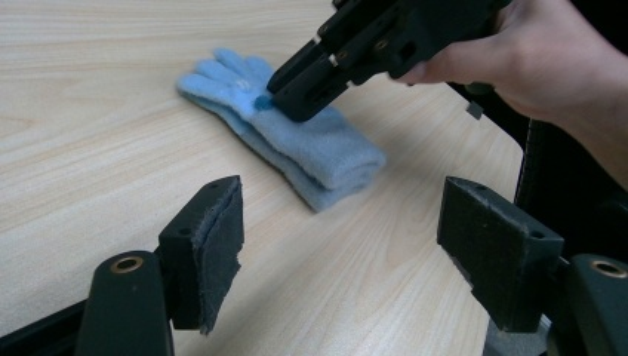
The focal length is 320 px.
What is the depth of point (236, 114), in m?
0.19
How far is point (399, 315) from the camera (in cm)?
17.0
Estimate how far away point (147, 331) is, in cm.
5.0
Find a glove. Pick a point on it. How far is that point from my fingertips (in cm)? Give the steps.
Where the fingertips would meet: pixel (341, 199), depth ~ 11.4 cm
Glove: pixel (325, 152), depth ~ 18.2 cm
Forward = object depth - fingertip depth = 18.2 - 11.4 = 6.8 cm
Right of the fingertips ~ -0.3 cm
Down from the fingertips ~ -2.2 cm
Straight-line distance = sqrt(forward**2 + right**2 + down**2) = sqrt(6.8**2 + (-0.3)**2 + (-2.2)**2) = 7.2 cm
